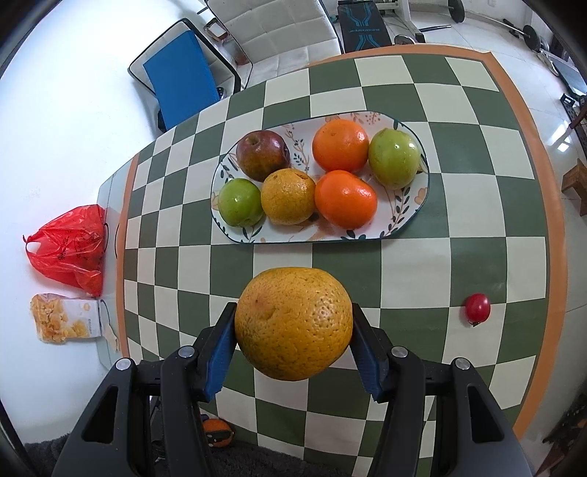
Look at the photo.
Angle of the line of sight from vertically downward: 24°
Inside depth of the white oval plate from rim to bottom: 0.9 inches
